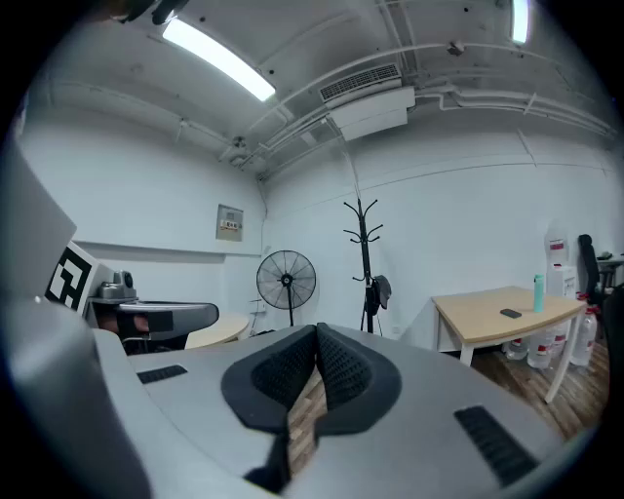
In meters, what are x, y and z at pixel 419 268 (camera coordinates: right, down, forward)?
(1.190, 0.189, 1.456)

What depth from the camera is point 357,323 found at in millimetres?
1788

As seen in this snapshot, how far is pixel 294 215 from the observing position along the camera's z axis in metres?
2.44

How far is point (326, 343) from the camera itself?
9.3cm

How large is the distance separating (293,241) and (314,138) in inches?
70.57

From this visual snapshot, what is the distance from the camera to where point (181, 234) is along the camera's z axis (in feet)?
5.25

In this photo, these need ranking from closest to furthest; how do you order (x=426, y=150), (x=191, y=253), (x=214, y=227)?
(x=426, y=150)
(x=191, y=253)
(x=214, y=227)

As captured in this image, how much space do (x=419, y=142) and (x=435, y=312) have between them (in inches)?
83.89

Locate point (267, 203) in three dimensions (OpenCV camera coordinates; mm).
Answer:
(-934, -983, 2845)

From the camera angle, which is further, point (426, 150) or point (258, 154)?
point (258, 154)

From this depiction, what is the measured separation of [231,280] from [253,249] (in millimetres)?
666

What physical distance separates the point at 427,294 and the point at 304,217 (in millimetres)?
1984

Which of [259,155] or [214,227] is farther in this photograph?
[259,155]

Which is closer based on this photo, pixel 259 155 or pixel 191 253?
pixel 191 253

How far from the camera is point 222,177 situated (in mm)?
2133

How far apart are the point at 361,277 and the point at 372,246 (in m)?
0.42

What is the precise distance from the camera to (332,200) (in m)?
2.10

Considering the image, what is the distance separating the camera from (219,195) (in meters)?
2.10

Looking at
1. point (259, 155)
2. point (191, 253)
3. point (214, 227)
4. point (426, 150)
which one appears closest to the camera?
point (426, 150)

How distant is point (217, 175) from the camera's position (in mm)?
2059

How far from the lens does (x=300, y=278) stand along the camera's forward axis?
6.691 ft

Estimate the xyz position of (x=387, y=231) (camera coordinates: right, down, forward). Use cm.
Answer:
(89.4, -24.6, 168.2)

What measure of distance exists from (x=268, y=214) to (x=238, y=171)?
102.2cm
